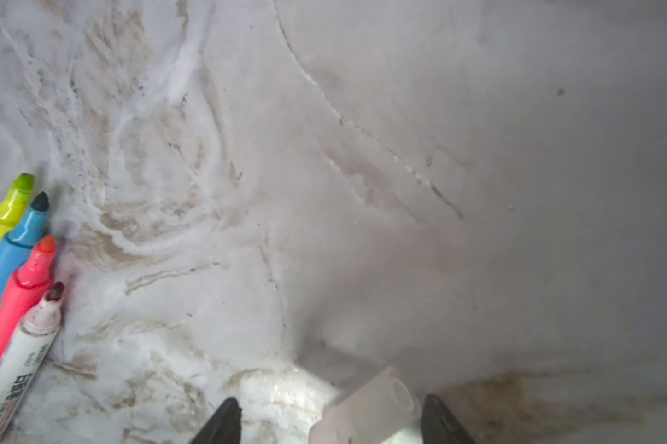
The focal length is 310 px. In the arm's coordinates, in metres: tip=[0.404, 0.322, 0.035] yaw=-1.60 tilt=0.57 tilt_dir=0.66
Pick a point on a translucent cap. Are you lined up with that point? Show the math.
Translucent cap: at (362, 422)
Spot straight below the gripper: (341, 392)
Offset right in the picture: about 0.008 m
Offset up in the picture: about -0.005 m
Picture right, in the arm's axes = (cos(yaw), sin(yaw)) = (cos(-1.60), sin(-1.60)) = (-0.029, -1.000)
Picture up, in the arm's axes = (-sin(yaw), cos(yaw)) = (1.000, -0.029)
Move = offset right * picture right + offset up * picture up = 0.008 * (-0.029, -1.000) + (-0.005) * (1.000, -0.029) = (-0.005, -0.008) m
New position = tip + move = (0.404, 0.322) + (-0.005, -0.008) = (0.399, 0.314) m
Distance to move = sqrt((-0.005)^2 + (-0.008)^2) = 0.009 m
Lined up (within 0.02 m)? 0.009 < 0.02, so yes
